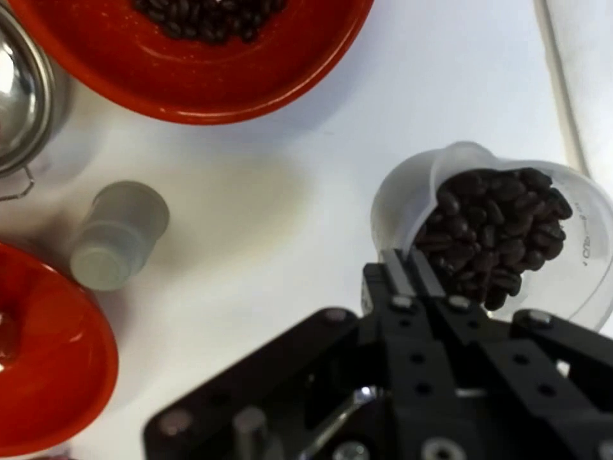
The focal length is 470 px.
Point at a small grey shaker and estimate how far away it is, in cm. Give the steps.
Position in the image: (122, 233)
Opposite edges: (84, 218), (150, 254)
Apparent size = sqrt((150 - 84)^2 + (254 - 218)^2) = 75 px
True size ≈ 3.9 cm
Depth = focal length * true size / apparent size = 470 * 3.9 / 75 = 24.4 cm
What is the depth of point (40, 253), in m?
0.290
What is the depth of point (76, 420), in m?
0.301
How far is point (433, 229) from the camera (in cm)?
18.4
